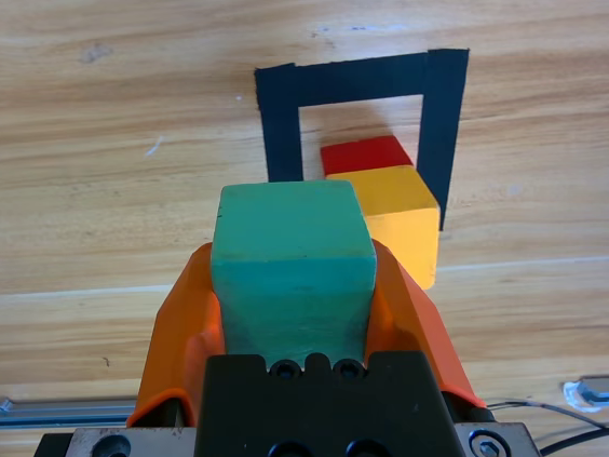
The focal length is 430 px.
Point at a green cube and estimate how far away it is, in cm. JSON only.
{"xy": [291, 252], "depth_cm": 10.6}
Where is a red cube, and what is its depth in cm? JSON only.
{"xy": [364, 152], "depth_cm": 21.1}
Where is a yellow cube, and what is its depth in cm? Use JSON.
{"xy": [393, 210], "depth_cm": 15.8}
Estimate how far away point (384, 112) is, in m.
0.22
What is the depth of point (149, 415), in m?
0.08
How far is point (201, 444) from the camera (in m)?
0.06
